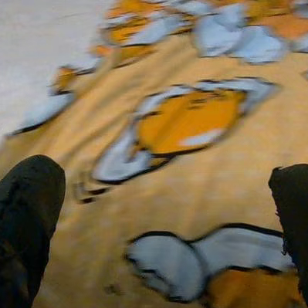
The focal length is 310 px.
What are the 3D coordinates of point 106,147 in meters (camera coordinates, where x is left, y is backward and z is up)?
(0.060, -0.392, 0.008)

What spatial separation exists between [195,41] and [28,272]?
19.84 inches

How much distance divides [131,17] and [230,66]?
0.312 meters

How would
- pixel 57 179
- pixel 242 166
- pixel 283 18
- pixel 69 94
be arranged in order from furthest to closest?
pixel 283 18 → pixel 69 94 → pixel 242 166 → pixel 57 179

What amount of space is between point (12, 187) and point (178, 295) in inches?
13.78

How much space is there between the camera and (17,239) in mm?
67

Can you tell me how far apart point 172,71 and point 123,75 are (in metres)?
0.074

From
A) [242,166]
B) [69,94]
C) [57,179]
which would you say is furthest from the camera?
[69,94]

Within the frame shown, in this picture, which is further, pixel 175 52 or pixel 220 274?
pixel 175 52

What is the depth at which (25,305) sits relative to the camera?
0.067 metres

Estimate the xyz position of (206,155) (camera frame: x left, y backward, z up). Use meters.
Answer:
(-0.058, -0.355, -0.001)

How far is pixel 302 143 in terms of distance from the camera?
1.120ft

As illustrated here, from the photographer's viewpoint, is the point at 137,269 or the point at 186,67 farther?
the point at 186,67

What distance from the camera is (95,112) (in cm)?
42.0

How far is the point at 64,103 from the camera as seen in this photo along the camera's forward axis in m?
0.442

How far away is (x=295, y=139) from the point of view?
1.135ft

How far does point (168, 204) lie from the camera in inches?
13.94

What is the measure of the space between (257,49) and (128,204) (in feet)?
1.030

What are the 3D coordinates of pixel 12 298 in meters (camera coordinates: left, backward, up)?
(0.029, -0.064, -0.030)

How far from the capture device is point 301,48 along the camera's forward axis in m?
0.464

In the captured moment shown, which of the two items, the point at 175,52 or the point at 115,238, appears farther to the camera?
the point at 175,52

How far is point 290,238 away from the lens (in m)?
0.095

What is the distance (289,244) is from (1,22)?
0.956 m
